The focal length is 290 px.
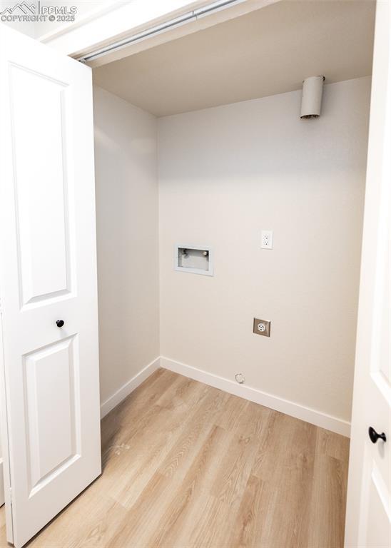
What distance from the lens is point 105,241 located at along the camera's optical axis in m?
2.01

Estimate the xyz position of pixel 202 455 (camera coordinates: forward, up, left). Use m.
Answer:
(1.76, -1.10, -0.04)

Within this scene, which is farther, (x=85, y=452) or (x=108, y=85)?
(x=108, y=85)

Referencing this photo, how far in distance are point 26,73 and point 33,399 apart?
1.27m

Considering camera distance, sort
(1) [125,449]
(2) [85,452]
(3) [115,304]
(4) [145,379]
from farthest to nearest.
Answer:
(4) [145,379]
(3) [115,304]
(1) [125,449]
(2) [85,452]

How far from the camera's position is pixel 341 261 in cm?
182

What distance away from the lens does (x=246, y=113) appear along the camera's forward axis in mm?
2035

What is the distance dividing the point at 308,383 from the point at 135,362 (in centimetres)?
135

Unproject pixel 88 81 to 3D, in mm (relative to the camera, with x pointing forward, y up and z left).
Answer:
(1287, 849, 471)

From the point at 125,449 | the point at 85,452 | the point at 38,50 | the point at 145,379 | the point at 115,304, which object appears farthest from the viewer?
the point at 145,379

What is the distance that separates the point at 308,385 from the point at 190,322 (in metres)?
1.03

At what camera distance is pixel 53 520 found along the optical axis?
136cm

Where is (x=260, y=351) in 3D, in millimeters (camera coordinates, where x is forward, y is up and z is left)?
(2211, -587, -490)

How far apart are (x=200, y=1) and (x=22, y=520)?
2.06 m

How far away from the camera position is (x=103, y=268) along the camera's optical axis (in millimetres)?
2004

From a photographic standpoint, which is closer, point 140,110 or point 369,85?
point 369,85

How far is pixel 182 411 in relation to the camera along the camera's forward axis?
7.07 ft

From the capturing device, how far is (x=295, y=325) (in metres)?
2.03

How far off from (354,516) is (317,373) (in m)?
1.14

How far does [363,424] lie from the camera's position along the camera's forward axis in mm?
870

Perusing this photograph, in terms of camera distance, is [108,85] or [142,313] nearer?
[108,85]

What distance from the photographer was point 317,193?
184 centimetres

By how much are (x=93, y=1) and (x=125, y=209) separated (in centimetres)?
119
